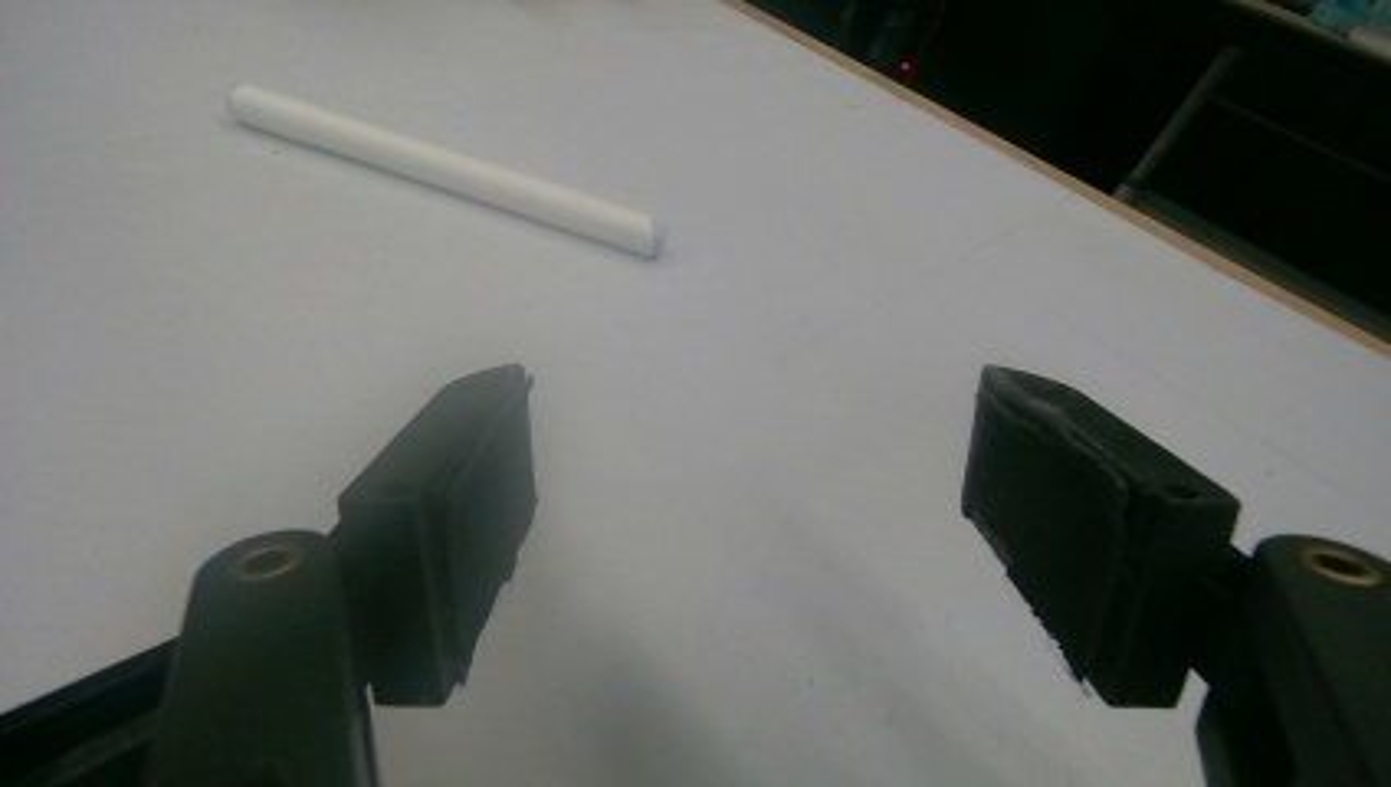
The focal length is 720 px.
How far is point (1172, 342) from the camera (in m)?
0.293
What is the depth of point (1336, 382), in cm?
31.0
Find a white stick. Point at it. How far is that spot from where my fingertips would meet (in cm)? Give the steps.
Where the fingertips would meet: at (750, 434), depth ≈ 11.2 cm
White stick: at (273, 113), depth ≈ 22.7 cm
Ahead = object depth - fingertip depth = 22.7 - 11.2 = 11.5 cm
Right of the fingertips ≈ -14.3 cm
Down from the fingertips ≈ -9.6 cm
Straight-line distance = sqrt(ahead^2 + right^2 + down^2) = sqrt(11.5^2 + (-14.3)^2 + (-9.6)^2) = 20.7 cm
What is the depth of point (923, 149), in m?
0.384
